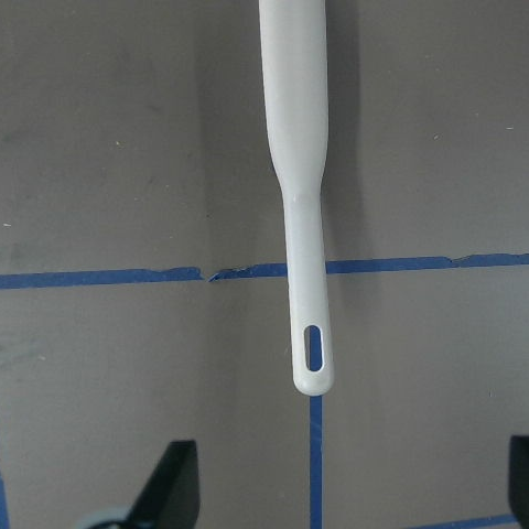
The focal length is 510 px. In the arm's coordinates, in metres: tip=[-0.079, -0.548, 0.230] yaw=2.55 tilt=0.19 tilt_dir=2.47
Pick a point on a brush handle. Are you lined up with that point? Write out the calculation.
Brush handle: pixel (292, 24)
Going straight down, the gripper lands at: (288, 334)
Offset right in the image ≈ 0.010 m
Offset up in the image ≈ 0.181 m
Image right, in the arm's axes = (cos(yaw), sin(yaw)) = (cos(2.55), sin(2.55)) = (-0.830, 0.558)
Image up, in the arm's axes = (-sin(yaw), cos(yaw)) = (-0.558, -0.830)
Move = offset right * image right + offset up * image up = 0.010 * (-0.830, 0.558) + 0.181 * (-0.558, -0.830) = (-0.109, -0.145) m
Goal = tip + move = (-0.079, -0.548) + (-0.109, -0.145) = (-0.188, -0.693) m
Length of the move = sqrt((-0.109)^2 + (-0.145)^2) = 0.181 m
Lined up (within 0.02 m)? 0.181 >= 0.02, so no
